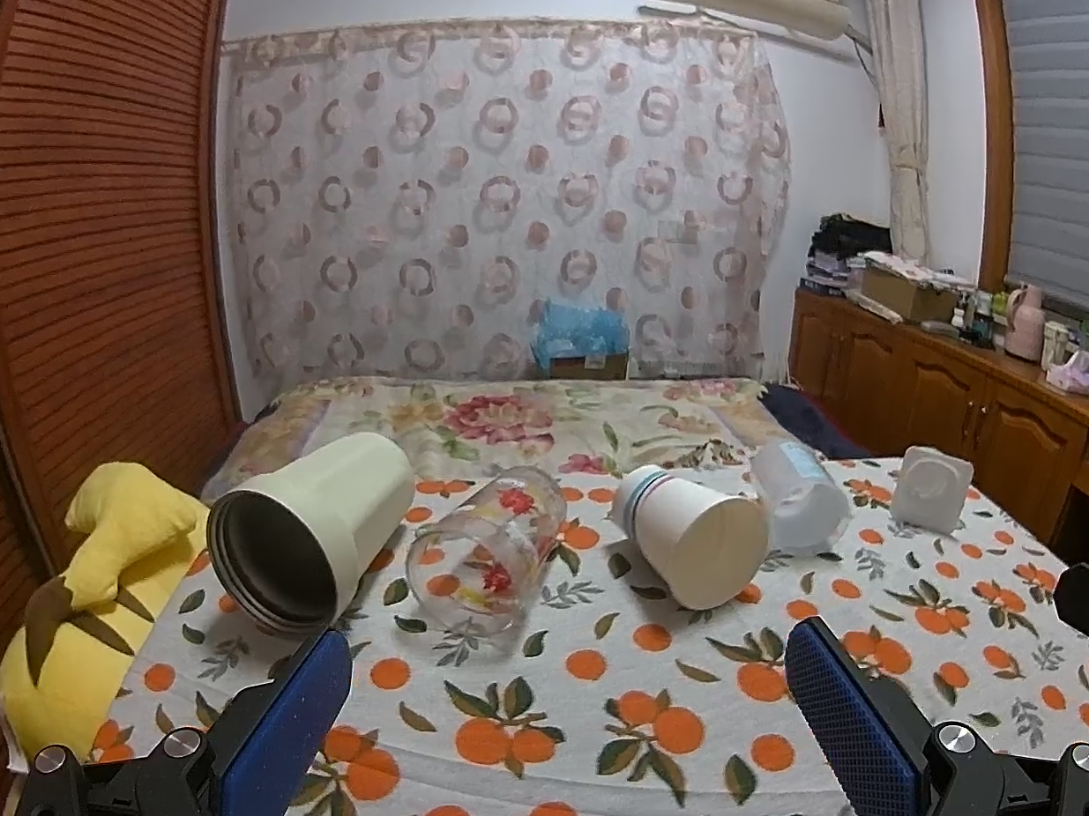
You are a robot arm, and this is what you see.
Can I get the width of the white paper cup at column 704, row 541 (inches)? 2.3 inches
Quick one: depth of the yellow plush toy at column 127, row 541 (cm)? 40.9 centimeters
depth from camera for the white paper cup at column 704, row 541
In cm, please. 28.3 centimeters
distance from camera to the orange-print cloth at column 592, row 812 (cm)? 19.0 centimeters
